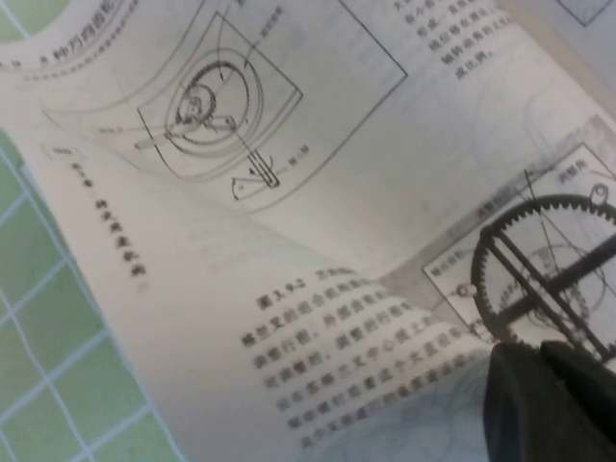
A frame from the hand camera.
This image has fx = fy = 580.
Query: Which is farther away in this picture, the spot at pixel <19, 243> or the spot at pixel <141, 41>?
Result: The spot at pixel <19, 243>.
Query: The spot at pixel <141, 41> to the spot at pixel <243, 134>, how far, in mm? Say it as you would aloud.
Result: Sixty-three millimetres.
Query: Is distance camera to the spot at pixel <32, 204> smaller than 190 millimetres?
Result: Nope.
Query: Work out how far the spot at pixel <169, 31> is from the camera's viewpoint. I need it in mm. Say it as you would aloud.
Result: Two hundred thirty millimetres.
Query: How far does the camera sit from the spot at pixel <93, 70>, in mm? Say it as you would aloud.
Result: Two hundred forty-nine millimetres.
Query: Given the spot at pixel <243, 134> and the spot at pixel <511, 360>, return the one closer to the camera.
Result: The spot at pixel <511, 360>.
